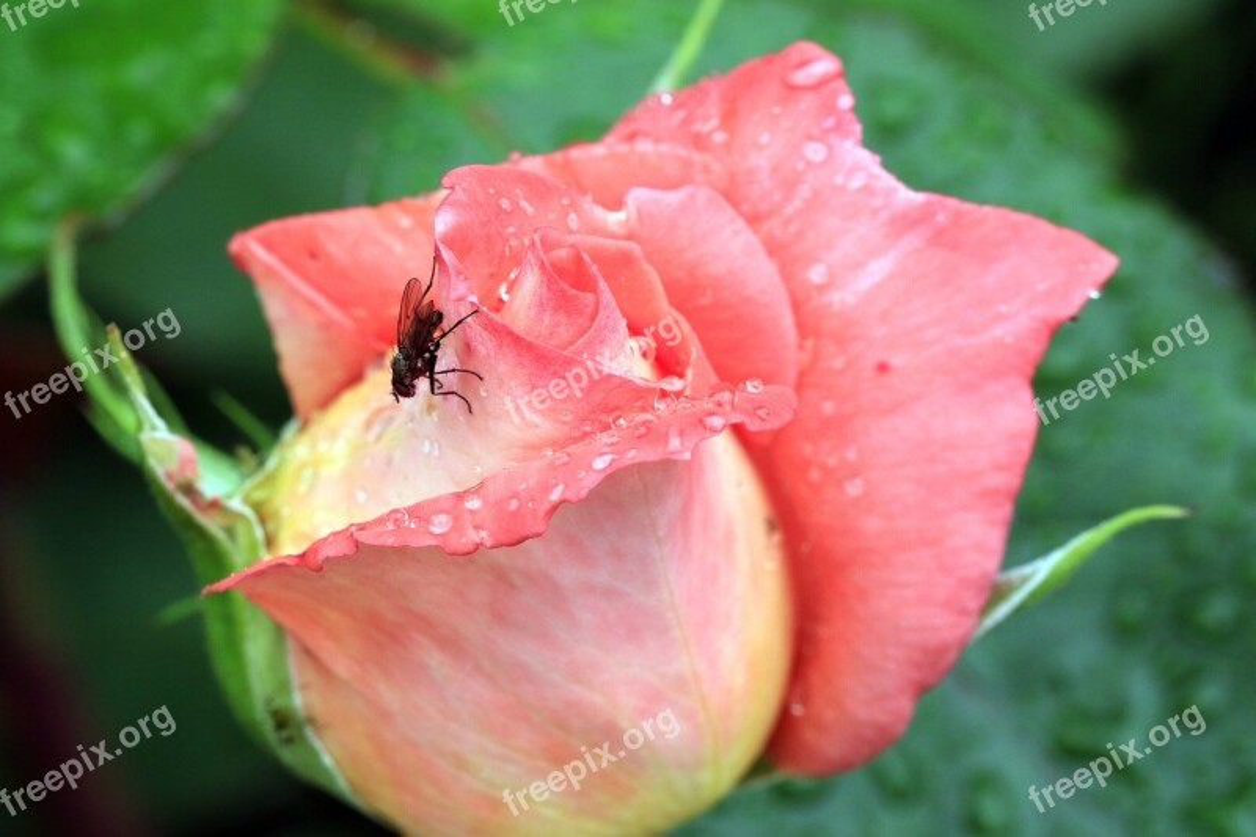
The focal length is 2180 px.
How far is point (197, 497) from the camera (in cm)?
13.0
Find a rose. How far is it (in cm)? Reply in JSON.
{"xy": [622, 482], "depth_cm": 12.0}
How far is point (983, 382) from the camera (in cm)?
12.8
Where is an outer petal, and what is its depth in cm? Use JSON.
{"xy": [881, 390], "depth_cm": 13.0}
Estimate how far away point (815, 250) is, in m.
0.131
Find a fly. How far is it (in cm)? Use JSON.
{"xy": [423, 343], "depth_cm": 12.4}
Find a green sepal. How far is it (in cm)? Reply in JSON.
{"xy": [206, 540], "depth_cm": 13.1}
